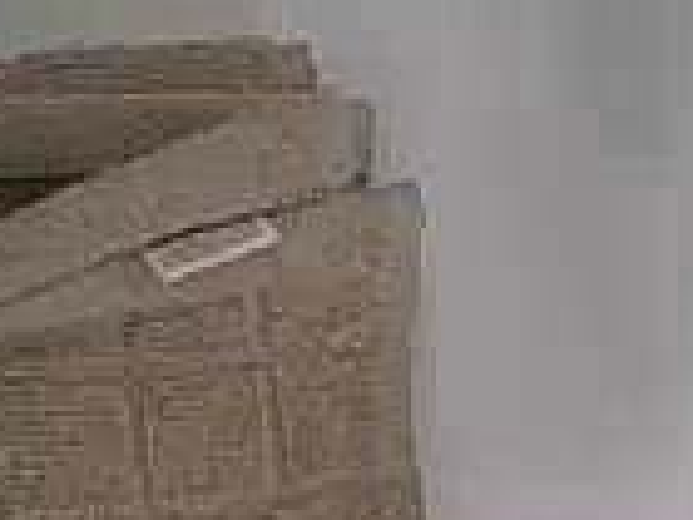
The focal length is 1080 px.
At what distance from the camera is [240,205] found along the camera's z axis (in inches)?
8.49

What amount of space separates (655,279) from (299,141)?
0.464 feet

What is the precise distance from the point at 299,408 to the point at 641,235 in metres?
0.129

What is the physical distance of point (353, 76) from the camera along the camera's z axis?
0.269 m

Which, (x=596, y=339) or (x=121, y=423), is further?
(x=596, y=339)

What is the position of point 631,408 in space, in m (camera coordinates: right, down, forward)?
(0.084, 0.044, 0.318)

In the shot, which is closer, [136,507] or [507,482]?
[136,507]

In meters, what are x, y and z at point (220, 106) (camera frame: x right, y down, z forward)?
(-0.027, -0.032, 0.226)

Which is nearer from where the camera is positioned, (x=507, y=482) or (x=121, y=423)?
(x=121, y=423)

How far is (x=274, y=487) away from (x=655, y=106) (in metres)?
0.159

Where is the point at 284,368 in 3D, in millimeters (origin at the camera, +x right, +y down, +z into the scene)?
(-14, 24, 234)

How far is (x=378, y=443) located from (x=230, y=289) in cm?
5.3

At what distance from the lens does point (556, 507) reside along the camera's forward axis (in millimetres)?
310

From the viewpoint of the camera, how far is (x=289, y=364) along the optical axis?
0.770 feet

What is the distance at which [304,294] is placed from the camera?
234 mm

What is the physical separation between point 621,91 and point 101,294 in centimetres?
16.6

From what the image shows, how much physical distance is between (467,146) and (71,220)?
4.75 inches

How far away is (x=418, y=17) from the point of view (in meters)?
0.275

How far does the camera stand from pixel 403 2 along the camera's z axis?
273 millimetres

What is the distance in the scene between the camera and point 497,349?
0.970 feet

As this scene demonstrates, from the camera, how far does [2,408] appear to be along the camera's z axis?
0.699 feet
